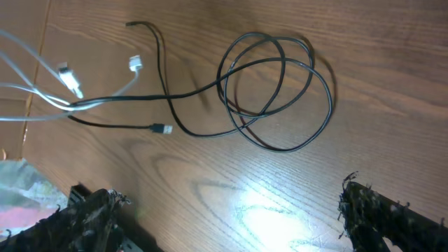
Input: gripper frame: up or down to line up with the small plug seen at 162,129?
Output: down
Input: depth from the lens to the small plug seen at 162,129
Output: 468 millimetres
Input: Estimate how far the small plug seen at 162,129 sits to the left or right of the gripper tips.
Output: 124 millimetres left
